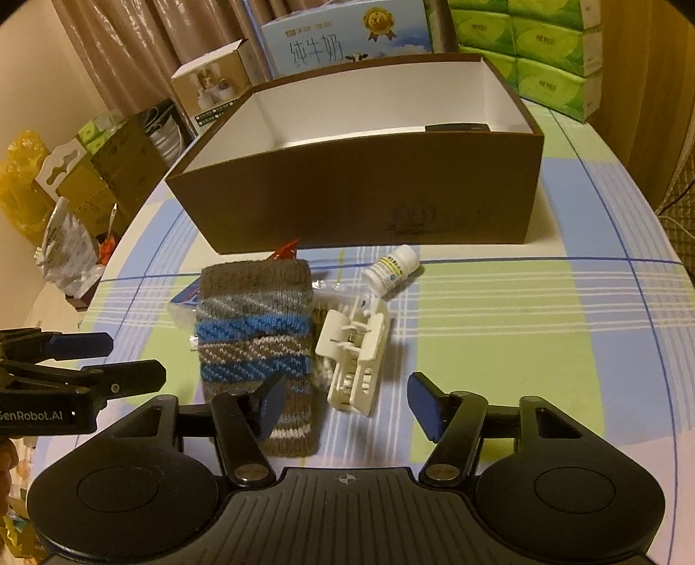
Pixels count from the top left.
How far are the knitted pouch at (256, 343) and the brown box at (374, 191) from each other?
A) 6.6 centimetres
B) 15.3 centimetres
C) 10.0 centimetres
B
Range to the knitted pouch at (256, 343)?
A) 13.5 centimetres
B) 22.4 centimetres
B
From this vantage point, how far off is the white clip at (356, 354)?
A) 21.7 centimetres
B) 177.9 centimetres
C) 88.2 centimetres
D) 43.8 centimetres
A
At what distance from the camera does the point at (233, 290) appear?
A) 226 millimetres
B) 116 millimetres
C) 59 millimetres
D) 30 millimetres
A
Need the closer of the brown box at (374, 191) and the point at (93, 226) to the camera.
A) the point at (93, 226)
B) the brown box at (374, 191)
B
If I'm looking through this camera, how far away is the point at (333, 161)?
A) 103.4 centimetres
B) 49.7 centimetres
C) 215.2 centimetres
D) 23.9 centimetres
D
